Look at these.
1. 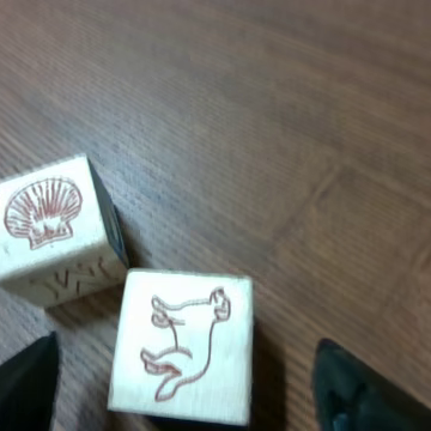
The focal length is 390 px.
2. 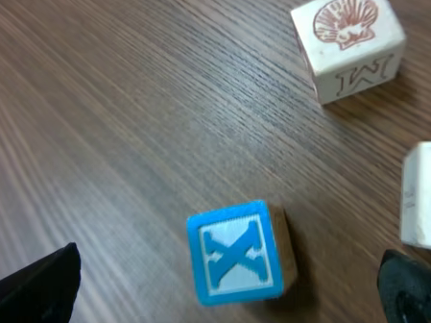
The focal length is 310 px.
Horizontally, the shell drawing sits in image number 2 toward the right.
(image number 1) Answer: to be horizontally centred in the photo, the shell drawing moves right.
